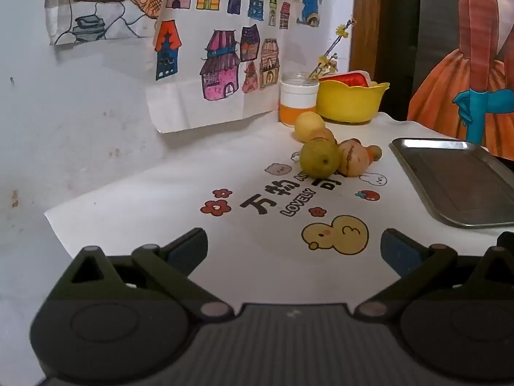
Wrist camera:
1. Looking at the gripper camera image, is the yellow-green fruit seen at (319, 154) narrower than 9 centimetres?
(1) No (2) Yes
2
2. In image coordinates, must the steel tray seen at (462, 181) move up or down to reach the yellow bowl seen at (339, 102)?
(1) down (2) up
2
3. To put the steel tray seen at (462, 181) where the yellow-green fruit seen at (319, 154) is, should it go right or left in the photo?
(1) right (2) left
2
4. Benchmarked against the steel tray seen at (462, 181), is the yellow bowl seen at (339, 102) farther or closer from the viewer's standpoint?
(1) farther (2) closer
1
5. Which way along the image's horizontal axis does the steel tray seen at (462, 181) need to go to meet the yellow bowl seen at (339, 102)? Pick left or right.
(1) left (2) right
1
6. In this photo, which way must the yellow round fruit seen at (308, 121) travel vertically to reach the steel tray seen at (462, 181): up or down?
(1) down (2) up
1
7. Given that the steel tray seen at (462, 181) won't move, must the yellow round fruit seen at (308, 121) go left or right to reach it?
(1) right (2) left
1
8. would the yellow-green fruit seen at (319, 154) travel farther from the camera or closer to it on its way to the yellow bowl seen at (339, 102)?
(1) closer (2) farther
2
